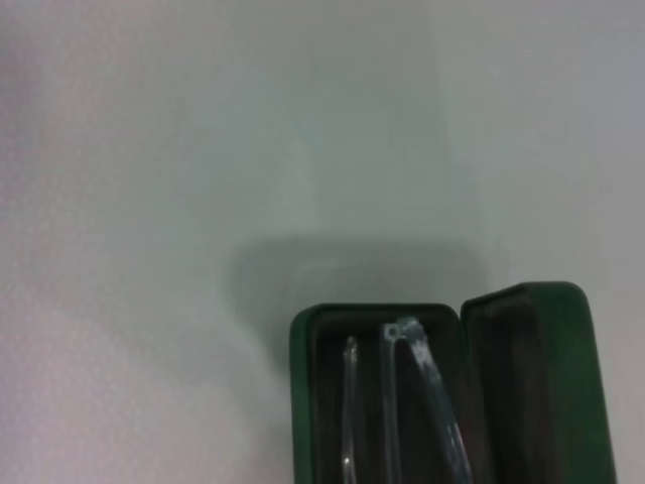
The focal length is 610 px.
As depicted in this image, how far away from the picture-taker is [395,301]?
8.95 inches

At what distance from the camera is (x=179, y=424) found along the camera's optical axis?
18.9 centimetres

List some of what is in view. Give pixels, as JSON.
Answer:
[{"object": "clear glasses", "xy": [390, 404]}]

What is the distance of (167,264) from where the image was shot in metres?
0.20

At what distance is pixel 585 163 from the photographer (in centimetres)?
28.2

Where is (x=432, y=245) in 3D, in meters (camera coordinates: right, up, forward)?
(0.041, -0.001, 0.240)

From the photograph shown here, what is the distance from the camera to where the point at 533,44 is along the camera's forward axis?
28.5 cm

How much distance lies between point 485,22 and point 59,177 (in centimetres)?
19.2

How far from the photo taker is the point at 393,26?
0.25 m

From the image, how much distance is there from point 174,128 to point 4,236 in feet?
0.20

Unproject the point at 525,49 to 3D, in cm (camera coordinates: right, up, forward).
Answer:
(9.0, 8.9, 28.2)

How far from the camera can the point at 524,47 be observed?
11.10 inches

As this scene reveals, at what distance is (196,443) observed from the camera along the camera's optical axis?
0.19 m

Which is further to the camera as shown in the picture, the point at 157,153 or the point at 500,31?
the point at 500,31

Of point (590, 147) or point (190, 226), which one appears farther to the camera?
point (590, 147)

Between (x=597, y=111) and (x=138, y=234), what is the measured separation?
22.1 cm

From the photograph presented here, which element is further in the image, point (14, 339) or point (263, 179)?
point (263, 179)

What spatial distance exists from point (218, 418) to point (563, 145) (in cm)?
19.3
